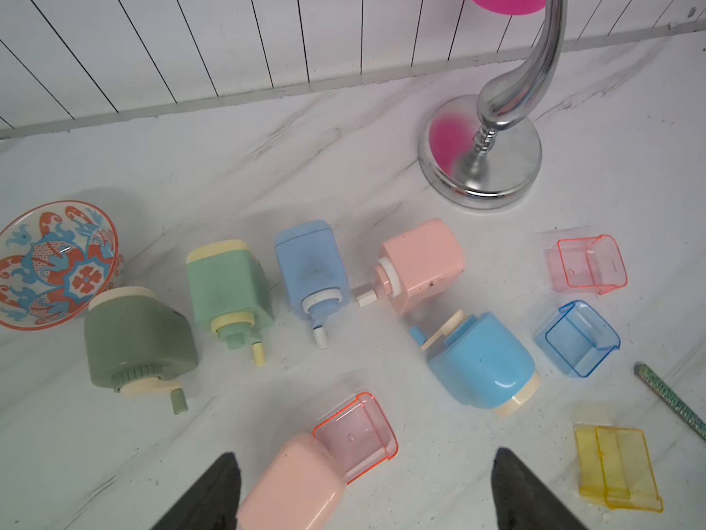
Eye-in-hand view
Query: Depth to pixel 165,20, please. I need it in millimetres.
Result: 365
Query: Answer this for the image: pixel 503,385 closer to the camera than pixel 667,291? Yes or no?
Result: Yes.
Query: Would you say pixel 628,192 sits under 200 millimetres away from the camera? Yes or no?
Result: No.
Query: What's the distance from my viewpoint to pixel 105,266? I need it in millimetres.
Result: 345
Query: Identify the one closer to the camera: pixel 411,13 or pixel 203,268.
Result: pixel 203,268
